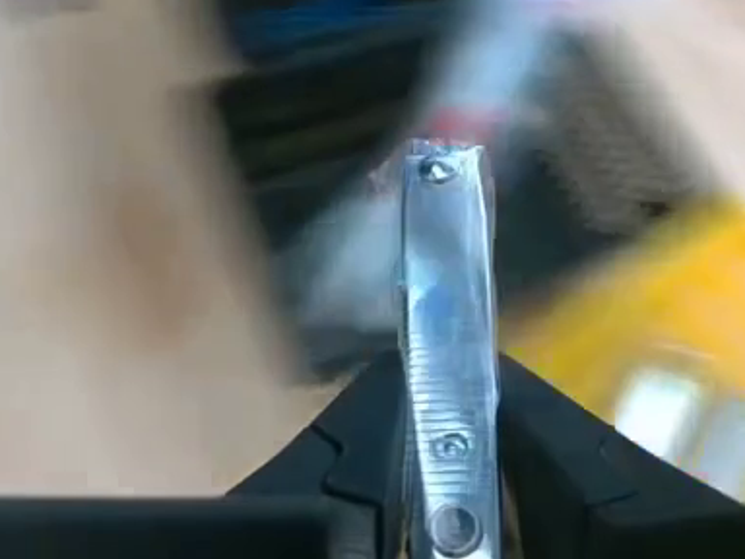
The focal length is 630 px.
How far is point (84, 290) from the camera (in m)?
0.236
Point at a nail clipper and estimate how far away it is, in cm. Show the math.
Pixel: (447, 369)
Opposite edges: (404, 365), (495, 362)
Size in the image = √((495 - 404)² + (365 - 362)²) = 91 px
Actual size ≈ 1.2 cm
Distance from the camera = focal length · actual size / size in the image = 630 · 1.2 / 91 = 8.3 cm
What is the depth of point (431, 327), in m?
0.086
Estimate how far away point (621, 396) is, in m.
0.192
